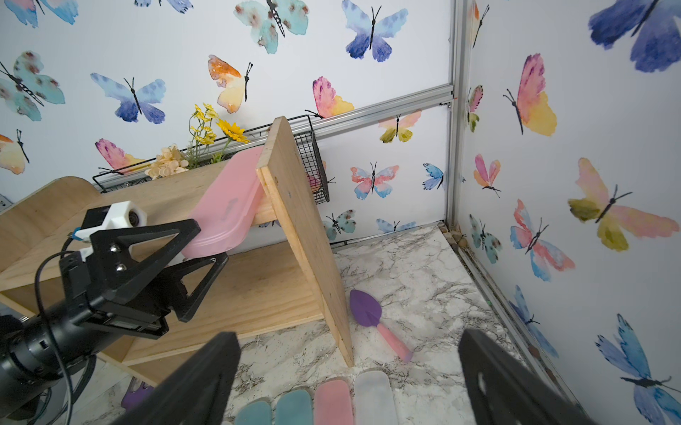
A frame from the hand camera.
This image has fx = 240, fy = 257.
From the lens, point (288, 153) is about three hundred sixty-one millimetres away.
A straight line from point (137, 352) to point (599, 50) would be eight hundred twenty-one millimetres long.
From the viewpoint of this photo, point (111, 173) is six hundred millimetres away.
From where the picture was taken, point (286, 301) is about four hundred forty-eight millimetres away.
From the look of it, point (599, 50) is two hundred ninety-two millimetres from the camera.
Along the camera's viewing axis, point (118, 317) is two hundred five millimetres out.
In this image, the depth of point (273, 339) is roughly six hundred twenty-seven millimetres.
